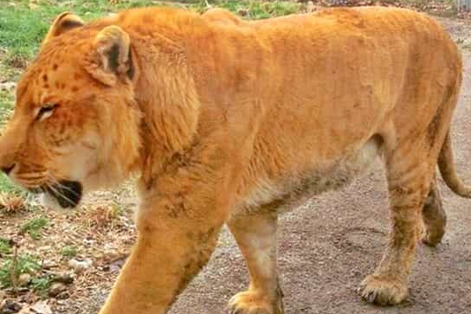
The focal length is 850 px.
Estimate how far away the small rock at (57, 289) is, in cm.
448.8
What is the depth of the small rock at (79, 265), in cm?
478.9
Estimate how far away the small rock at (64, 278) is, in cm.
459.8
